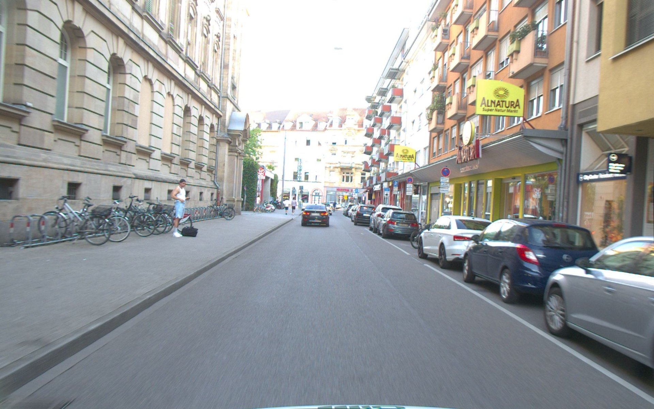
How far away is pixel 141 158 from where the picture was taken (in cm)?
2240

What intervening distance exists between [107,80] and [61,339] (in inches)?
576

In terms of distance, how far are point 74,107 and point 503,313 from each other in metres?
13.9

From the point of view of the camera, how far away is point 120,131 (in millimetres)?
20039

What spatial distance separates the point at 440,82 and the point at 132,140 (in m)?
22.9

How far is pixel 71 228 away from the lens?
13737mm

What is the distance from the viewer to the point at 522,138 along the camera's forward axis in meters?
18.5

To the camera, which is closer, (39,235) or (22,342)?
(22,342)

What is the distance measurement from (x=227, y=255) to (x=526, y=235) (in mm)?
7595

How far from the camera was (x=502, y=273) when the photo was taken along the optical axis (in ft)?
33.4

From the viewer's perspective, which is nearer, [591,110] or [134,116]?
[591,110]

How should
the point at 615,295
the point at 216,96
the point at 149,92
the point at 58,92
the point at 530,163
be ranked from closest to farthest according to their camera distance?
the point at 615,295, the point at 58,92, the point at 530,163, the point at 149,92, the point at 216,96

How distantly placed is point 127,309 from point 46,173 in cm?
873

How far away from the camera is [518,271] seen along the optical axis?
9504mm

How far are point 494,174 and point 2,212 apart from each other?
20527mm

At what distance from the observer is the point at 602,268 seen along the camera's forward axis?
6.52 meters

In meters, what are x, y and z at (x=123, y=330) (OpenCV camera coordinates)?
(-2.41, 1.42, 6.33)

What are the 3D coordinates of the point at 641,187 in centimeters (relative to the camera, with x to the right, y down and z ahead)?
(794, -33, 1410)

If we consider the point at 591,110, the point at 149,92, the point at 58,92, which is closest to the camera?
the point at 58,92

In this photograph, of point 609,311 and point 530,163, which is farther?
point 530,163

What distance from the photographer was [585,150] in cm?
1746

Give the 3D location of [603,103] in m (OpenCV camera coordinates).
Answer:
(6.88, -2.36, 13.98)

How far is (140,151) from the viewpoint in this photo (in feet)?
72.5
